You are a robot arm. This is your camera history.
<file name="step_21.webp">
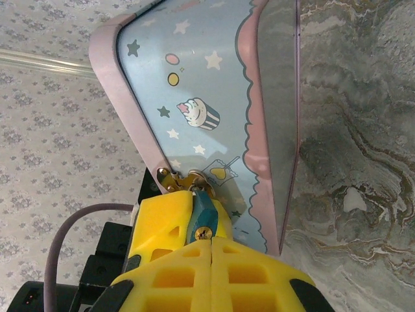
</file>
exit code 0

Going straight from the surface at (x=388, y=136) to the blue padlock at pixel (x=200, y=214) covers 13 centimetres.
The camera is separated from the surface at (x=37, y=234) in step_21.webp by 65 centimetres.
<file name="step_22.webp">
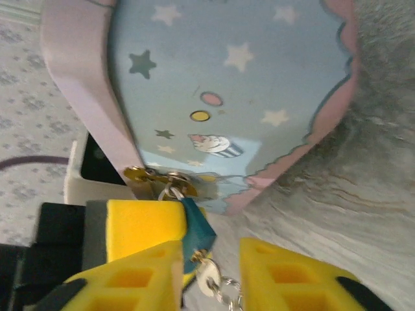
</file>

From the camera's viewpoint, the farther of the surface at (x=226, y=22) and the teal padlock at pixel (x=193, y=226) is the teal padlock at pixel (x=193, y=226).
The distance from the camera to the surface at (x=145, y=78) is 7 centimetres.
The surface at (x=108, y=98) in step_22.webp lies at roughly 7 centimetres from the camera.
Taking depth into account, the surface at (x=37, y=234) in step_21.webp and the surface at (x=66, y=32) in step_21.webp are 53 centimetres apart.
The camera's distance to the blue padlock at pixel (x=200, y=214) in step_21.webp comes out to 11 centimetres.
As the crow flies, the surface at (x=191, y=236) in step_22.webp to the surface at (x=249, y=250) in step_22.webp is 4 centimetres.
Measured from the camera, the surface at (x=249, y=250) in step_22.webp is 8 centimetres away.
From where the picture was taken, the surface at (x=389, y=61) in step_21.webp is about 17 centimetres away.
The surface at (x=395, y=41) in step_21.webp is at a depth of 16 centimetres.
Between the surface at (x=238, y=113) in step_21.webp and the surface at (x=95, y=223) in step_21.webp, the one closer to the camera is the surface at (x=238, y=113) in step_21.webp.
